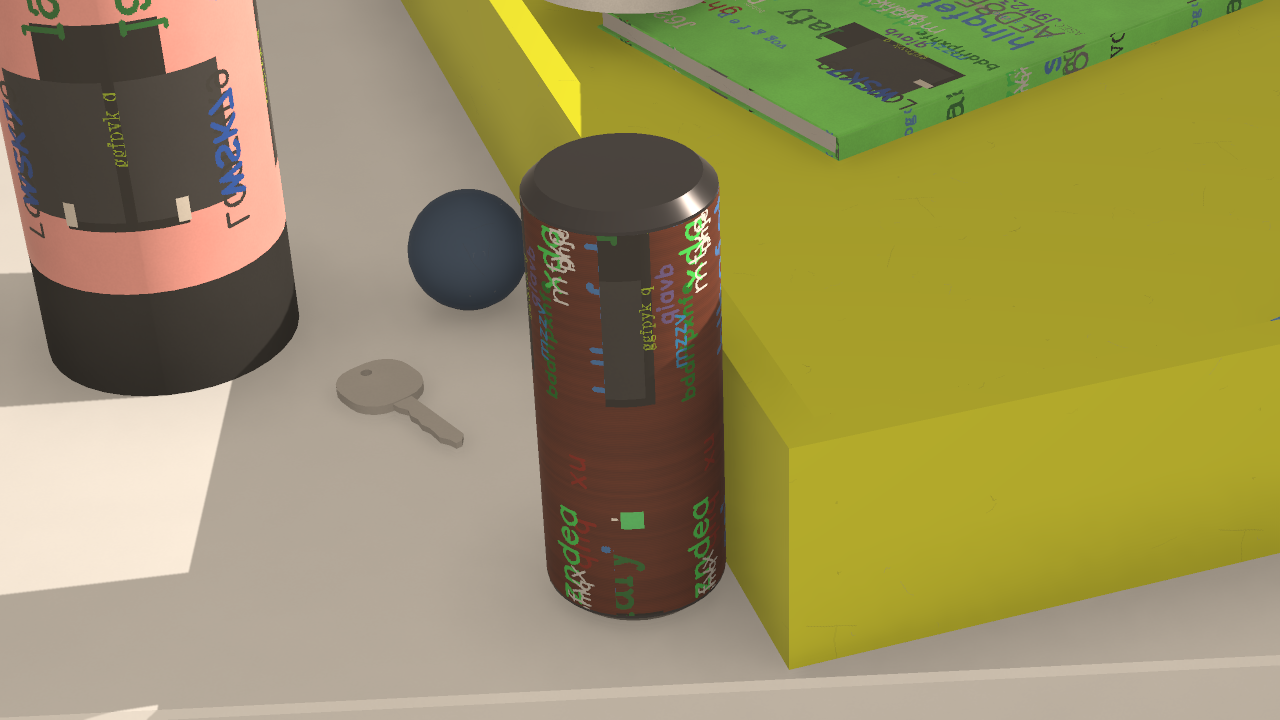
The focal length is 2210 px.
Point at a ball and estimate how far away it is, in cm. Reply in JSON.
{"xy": [467, 249], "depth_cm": 76.1}
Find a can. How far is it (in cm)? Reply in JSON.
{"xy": [627, 371], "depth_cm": 58.7}
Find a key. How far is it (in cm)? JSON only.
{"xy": [393, 394], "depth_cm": 73.8}
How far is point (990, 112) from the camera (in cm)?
90.1
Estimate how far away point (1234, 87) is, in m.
0.912
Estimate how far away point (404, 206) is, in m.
0.857
